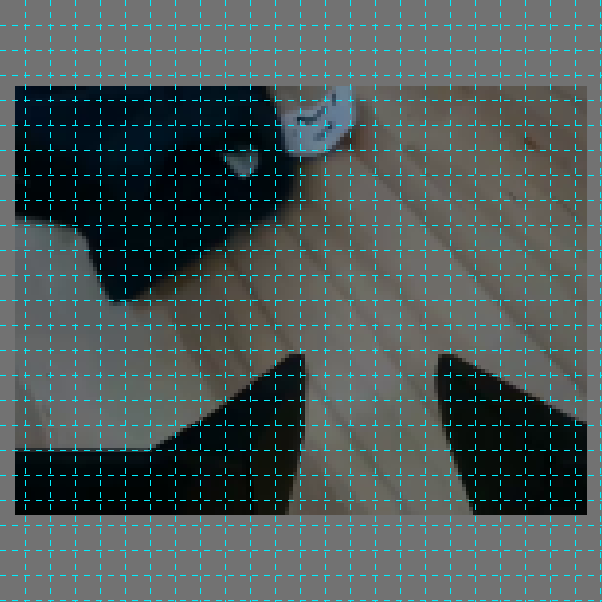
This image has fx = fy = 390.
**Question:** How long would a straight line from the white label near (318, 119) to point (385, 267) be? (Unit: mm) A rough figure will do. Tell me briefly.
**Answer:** Roughly 100 millimetres in a straight line.

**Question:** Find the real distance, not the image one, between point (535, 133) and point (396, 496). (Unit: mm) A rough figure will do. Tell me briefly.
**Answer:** Roughly 186 millimetres.

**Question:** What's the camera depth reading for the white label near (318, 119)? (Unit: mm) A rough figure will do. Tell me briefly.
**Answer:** Around 226 millimetres.

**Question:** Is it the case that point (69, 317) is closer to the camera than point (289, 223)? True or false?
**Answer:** false

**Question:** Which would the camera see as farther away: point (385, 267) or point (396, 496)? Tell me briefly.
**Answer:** I think point (385, 267).

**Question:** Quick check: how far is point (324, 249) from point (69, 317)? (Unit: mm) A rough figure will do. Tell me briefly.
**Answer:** ~178 millimetres

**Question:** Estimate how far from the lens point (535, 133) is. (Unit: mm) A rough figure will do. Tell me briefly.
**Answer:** About 180 millimetres.

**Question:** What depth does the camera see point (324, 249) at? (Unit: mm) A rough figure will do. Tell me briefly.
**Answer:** Depth: 209 millimetres.

